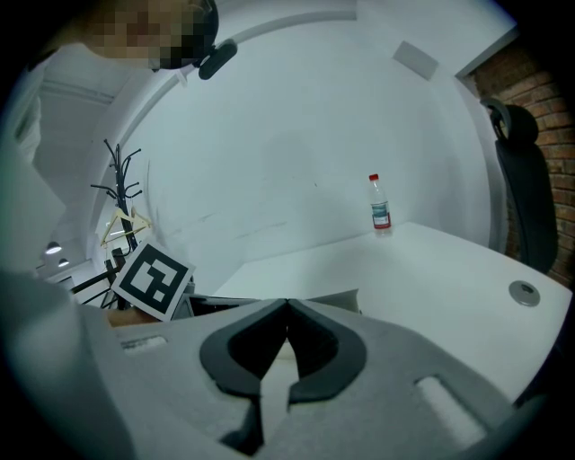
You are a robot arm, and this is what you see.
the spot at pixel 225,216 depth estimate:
25.1 inches
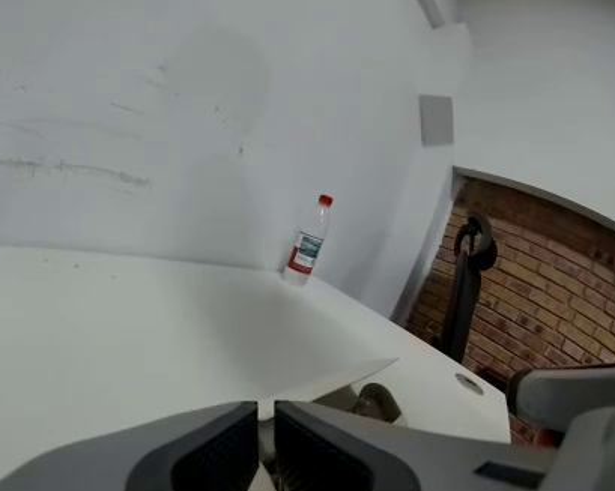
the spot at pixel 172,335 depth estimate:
7.9 inches
